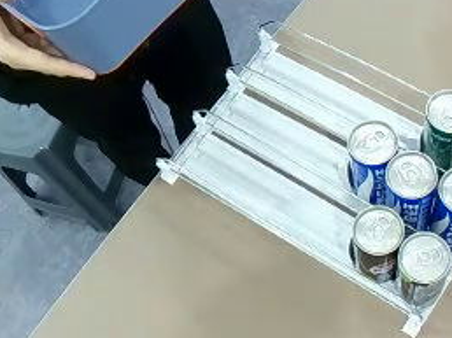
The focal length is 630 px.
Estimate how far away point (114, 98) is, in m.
1.016
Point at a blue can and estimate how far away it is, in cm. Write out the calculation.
Location: (410, 174)
Edge pixels: (386, 191), (435, 191)
Size in pixels = 435 - 386 = 49 px
True size: about 4.9 cm
Depth = focal length * true size / size in pixels = 630 * 4.9 / 49 = 63.0 cm
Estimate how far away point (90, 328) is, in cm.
76.9
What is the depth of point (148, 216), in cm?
80.4
